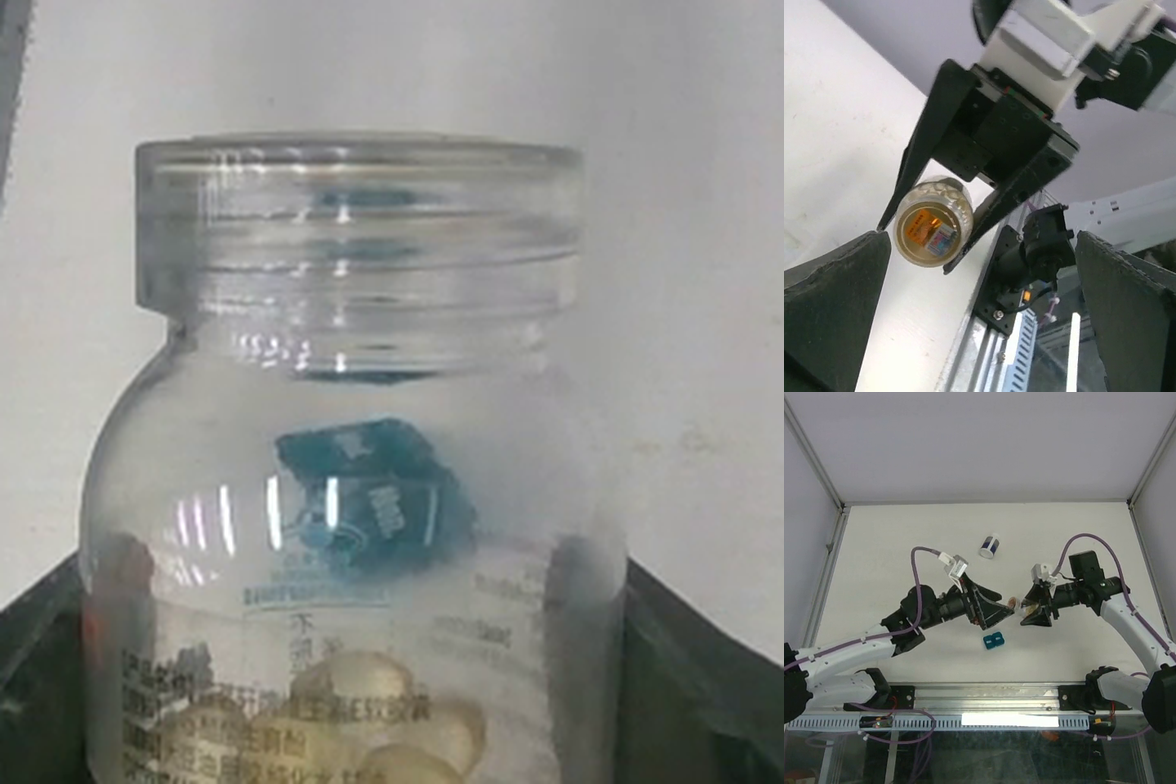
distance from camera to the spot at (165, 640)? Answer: 3.9 inches
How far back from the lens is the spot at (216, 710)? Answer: 3.8 inches
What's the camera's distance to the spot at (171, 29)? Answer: 15.4 inches
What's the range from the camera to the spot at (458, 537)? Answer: 3.8 inches
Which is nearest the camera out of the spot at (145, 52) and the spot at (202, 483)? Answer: the spot at (202, 483)
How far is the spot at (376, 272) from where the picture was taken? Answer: 3.7 inches
